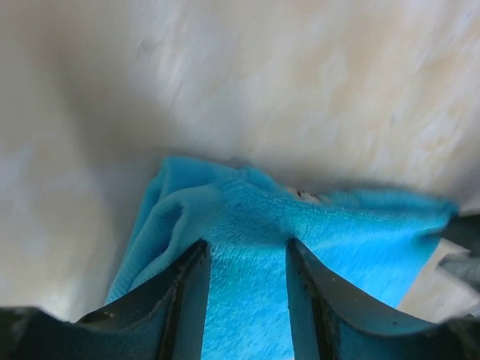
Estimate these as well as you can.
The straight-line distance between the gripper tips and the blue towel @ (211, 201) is 3.1 centimeters.
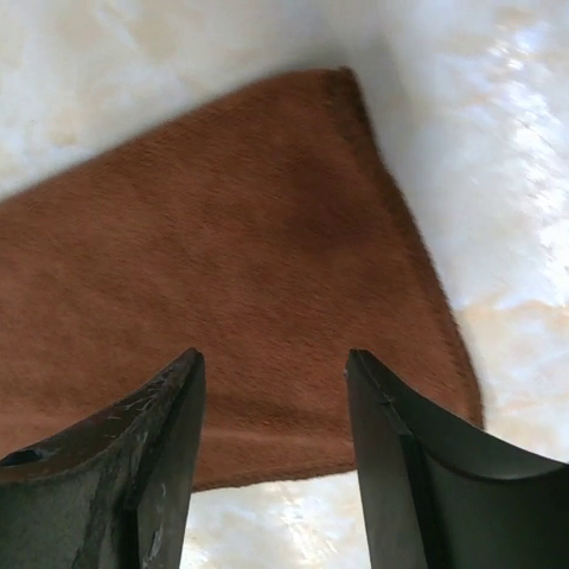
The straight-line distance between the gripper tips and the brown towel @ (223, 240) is 5.1 centimeters.
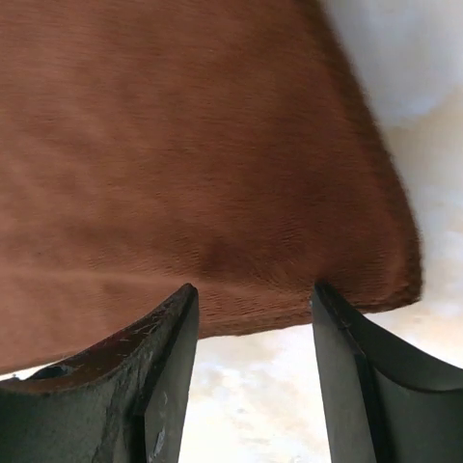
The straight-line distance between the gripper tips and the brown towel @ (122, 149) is 7.2 centimeters.
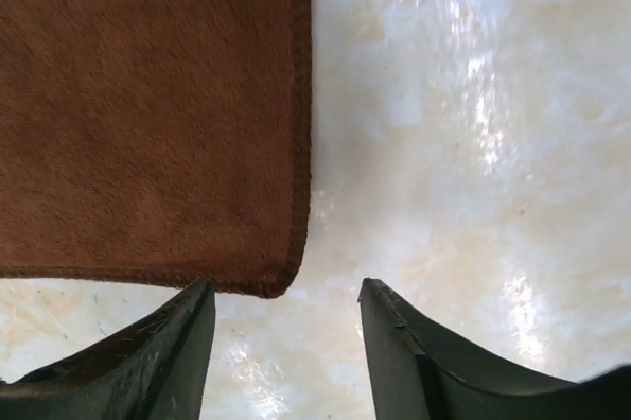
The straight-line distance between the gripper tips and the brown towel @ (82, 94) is 9.6 centimeters.
